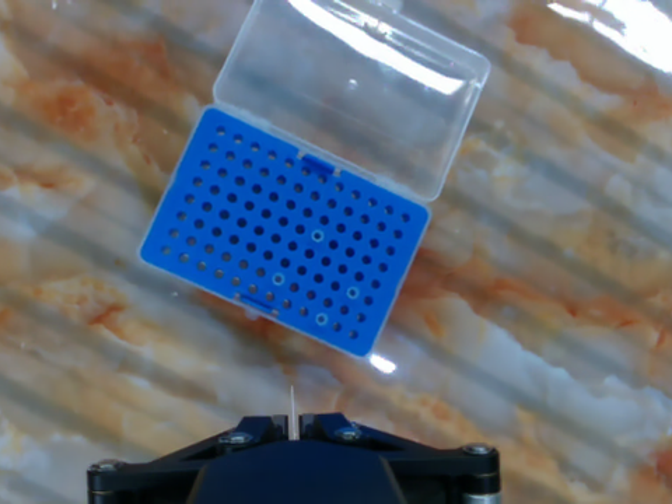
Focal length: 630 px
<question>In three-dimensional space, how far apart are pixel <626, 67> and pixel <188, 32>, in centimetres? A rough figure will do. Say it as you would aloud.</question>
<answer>twenty-five centimetres</answer>
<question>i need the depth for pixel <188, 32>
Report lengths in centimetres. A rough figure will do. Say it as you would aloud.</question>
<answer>thirty-three centimetres</answer>
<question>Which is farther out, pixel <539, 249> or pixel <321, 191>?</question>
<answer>pixel <539, 249></answer>
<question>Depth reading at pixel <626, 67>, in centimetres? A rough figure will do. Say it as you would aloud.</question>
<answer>thirty-eight centimetres</answer>
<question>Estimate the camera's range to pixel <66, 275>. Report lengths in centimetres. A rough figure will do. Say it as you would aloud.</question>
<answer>thirty-two centimetres</answer>
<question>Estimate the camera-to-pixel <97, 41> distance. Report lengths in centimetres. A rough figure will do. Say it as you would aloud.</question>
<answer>thirty-three centimetres</answer>
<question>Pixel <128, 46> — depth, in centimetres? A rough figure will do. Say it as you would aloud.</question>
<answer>thirty-three centimetres</answer>
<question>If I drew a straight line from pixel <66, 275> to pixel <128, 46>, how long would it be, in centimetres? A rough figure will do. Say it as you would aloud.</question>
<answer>twelve centimetres</answer>
